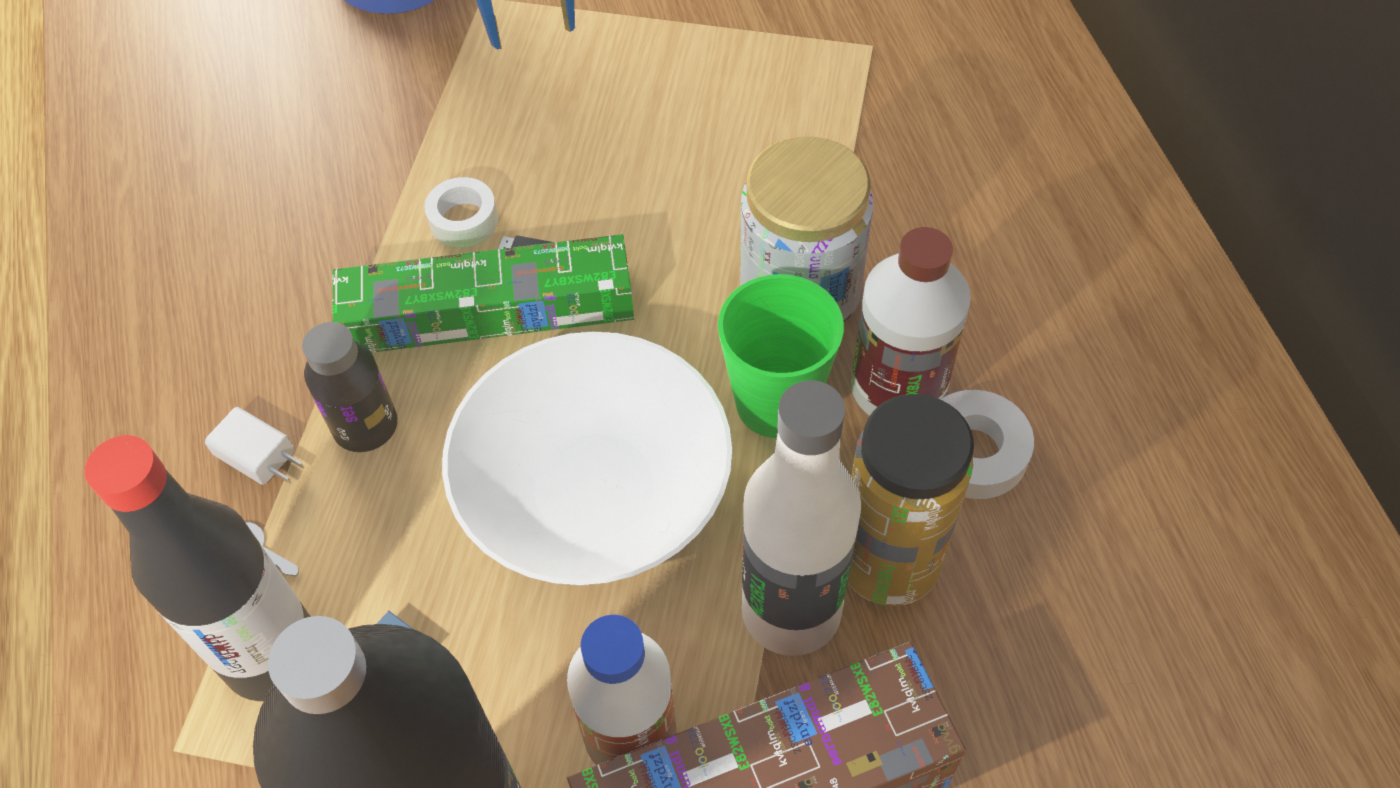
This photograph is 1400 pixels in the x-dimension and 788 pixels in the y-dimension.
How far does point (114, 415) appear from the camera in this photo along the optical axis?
2.884 feet

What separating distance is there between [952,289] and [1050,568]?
0.183 metres

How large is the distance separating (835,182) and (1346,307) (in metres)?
0.370

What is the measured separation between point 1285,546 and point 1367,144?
260mm

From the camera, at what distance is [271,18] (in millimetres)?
1077

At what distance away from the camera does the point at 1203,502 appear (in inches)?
32.66

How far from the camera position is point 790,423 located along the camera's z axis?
59.6 cm

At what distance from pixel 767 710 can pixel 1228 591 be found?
308mm

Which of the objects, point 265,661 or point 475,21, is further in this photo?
point 475,21

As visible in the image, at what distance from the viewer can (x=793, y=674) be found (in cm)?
77.5

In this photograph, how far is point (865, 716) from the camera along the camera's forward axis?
682mm

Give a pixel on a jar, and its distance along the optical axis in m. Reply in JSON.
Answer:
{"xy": [808, 217], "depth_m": 0.806}

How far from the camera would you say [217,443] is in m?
0.840

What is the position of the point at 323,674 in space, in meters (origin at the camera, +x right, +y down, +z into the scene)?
(-0.129, 0.096, 0.454)

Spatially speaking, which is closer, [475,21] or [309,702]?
[309,702]

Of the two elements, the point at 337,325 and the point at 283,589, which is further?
the point at 337,325

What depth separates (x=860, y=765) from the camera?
0.668 m

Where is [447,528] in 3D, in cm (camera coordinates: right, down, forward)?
(-15.8, 8.4, 82.8)
